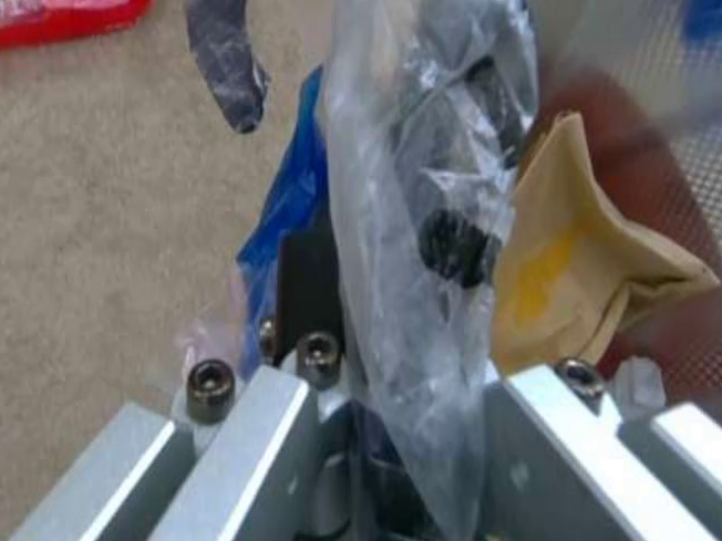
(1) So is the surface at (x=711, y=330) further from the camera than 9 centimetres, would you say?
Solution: yes
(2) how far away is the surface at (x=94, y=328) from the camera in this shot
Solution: Depth: 41.5 centimetres.
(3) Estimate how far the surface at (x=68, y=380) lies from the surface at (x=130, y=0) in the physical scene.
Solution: Around 26.6 centimetres.
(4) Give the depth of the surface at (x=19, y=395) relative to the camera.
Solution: Around 38.1 centimetres.
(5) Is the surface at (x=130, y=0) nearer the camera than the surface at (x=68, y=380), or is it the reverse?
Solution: The surface at (x=68, y=380) is nearer.
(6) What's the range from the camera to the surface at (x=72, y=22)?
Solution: About 45.5 centimetres.
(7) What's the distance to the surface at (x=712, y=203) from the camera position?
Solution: It's 20.9 centimetres away.
